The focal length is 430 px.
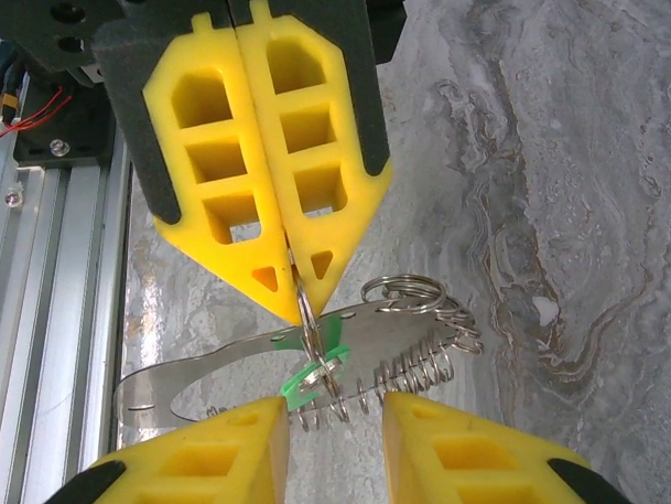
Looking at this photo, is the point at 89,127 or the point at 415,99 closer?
the point at 89,127

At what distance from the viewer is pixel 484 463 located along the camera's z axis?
7.1 centimetres

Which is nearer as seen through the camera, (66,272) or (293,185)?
(293,185)

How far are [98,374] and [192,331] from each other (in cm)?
6.2

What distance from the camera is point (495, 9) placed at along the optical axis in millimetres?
449

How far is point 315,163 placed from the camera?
8.8cm

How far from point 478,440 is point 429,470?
0.047 ft

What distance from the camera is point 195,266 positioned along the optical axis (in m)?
0.304

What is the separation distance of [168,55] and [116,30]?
1.1 cm

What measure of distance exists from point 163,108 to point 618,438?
32.2 centimetres

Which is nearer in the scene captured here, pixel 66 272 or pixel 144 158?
pixel 144 158

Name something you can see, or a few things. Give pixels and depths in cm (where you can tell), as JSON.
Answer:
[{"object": "wire coil", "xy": [412, 367]}, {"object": "flat metal plate", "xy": [198, 381], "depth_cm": 27.1}, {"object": "keyring", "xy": [304, 308]}, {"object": "green-tagged key", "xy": [314, 375]}]

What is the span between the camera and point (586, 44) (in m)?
0.435

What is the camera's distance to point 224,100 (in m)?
0.089

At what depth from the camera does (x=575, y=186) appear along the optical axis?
1.170 ft

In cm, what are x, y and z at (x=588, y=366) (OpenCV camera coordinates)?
(17.3, 7.8, 29.2)

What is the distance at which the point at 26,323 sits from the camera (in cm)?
28.0

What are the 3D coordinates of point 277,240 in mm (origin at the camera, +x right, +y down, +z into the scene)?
(-12, -2, 91)
